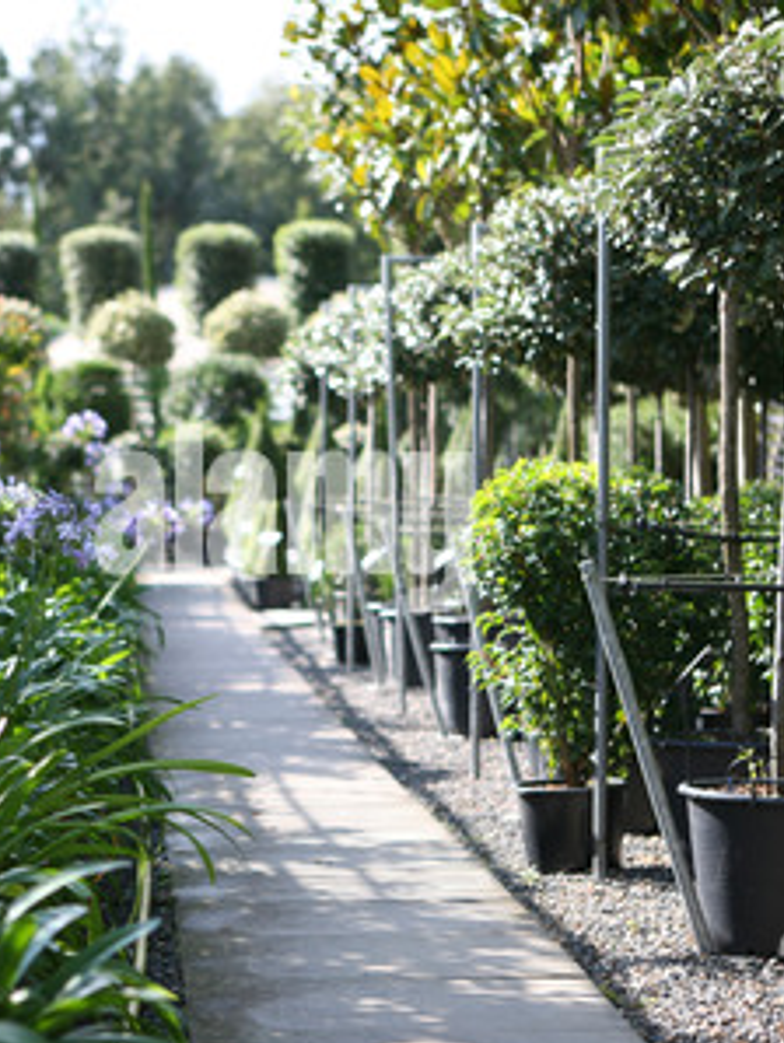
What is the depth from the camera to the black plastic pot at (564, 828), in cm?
511.3
